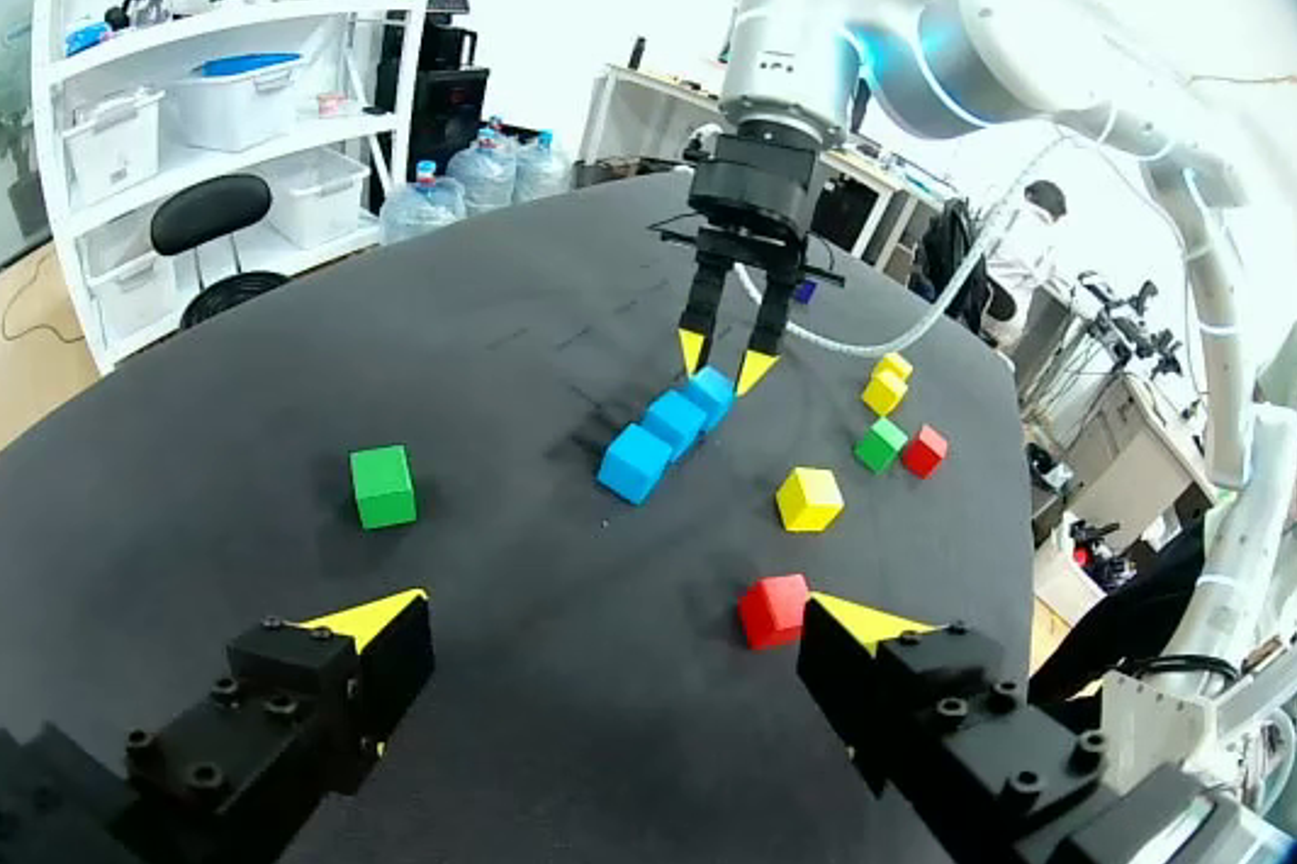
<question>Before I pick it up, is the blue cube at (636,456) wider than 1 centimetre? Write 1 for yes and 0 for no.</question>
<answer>1</answer>
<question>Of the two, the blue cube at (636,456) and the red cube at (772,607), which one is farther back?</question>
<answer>the blue cube</answer>
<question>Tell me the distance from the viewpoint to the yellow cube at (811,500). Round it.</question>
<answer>30 centimetres</answer>
